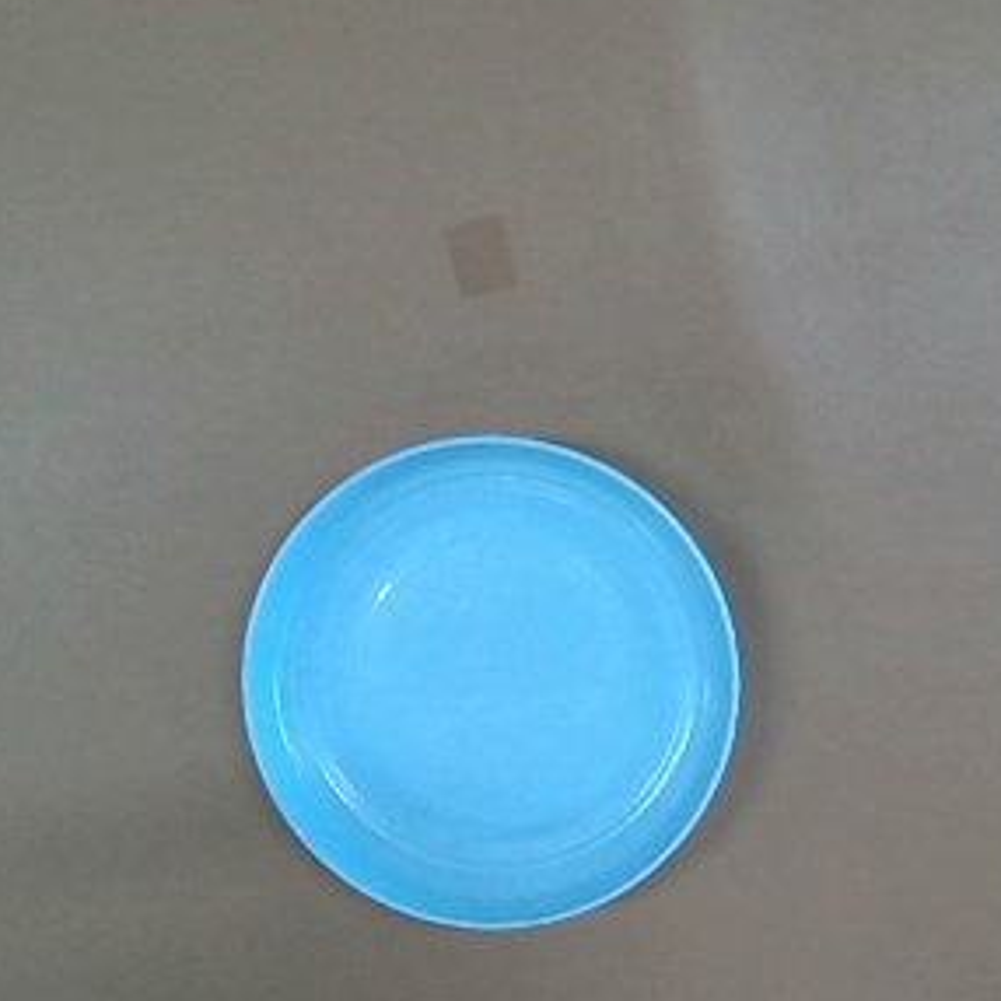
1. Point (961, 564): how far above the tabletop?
about 0 mm
